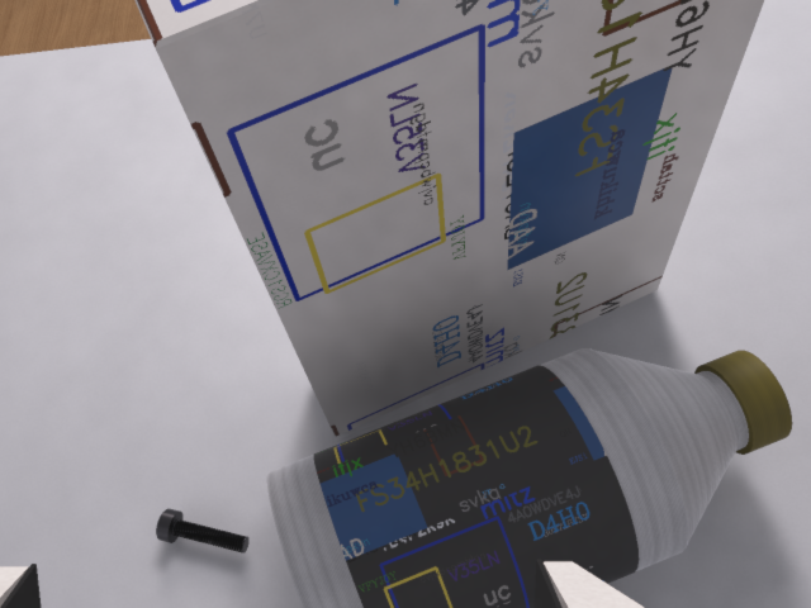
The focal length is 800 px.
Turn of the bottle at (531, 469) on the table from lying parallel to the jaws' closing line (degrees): 19
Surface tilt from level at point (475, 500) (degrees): 9
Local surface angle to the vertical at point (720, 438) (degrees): 41
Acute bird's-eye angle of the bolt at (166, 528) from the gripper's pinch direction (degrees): 16
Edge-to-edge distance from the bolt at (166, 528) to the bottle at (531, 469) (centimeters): 1.9
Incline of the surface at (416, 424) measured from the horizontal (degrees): 46
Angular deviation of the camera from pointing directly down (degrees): 30
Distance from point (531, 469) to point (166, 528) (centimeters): 13.5
